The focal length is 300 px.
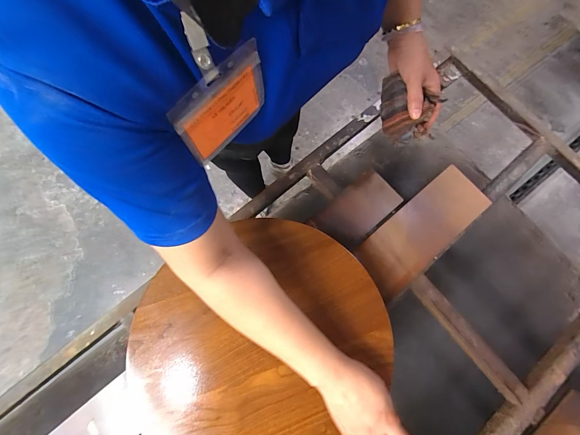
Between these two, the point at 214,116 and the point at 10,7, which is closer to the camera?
the point at 10,7

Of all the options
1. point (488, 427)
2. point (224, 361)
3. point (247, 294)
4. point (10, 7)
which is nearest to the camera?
point (10, 7)

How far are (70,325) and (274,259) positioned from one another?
1248mm

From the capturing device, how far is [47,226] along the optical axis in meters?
1.342

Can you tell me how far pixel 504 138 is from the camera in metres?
1.532

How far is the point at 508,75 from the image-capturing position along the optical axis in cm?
164.3

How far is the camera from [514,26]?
5.652ft

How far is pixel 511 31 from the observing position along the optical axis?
67.53 inches

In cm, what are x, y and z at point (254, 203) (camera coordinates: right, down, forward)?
(-7.6, -3.1, 64.6)

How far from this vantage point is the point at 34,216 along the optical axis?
4.415 ft

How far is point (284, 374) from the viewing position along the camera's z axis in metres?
0.462

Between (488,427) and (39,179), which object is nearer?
(488,427)

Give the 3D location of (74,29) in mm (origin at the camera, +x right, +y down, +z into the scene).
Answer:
(-125, -109, 172)

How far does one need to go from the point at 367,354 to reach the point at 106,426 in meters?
0.470

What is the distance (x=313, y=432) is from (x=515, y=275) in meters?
0.884

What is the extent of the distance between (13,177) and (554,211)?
2.623 metres

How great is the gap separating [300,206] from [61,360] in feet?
2.328

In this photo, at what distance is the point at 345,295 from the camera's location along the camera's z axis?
487 mm

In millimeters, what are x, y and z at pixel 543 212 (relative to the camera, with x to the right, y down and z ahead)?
(1290, -25, 1513)

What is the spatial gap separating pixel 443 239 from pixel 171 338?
0.549 meters

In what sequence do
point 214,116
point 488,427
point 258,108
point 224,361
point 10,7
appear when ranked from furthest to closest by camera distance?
point 488,427 → point 224,361 → point 258,108 → point 214,116 → point 10,7

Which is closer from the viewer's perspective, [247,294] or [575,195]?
[247,294]

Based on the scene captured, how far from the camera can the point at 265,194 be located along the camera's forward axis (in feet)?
2.156
